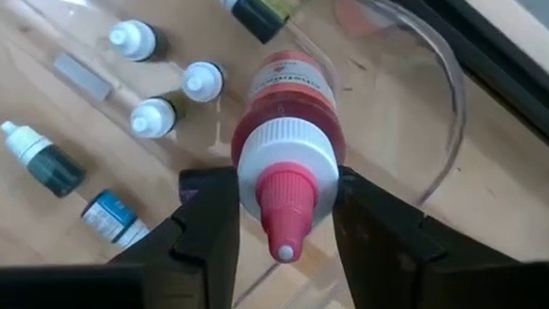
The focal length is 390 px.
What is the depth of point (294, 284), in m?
0.22
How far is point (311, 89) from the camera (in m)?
0.13
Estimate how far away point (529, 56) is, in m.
0.18
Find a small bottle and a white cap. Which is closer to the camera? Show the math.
Small bottle: at (58, 173), depth: about 19.3 cm
White cap: at (201, 78), depth: about 17.1 cm
Compare the depths: 17.1 < 19.3
Answer: white cap
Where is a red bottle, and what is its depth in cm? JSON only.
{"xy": [289, 138], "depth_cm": 10.1}
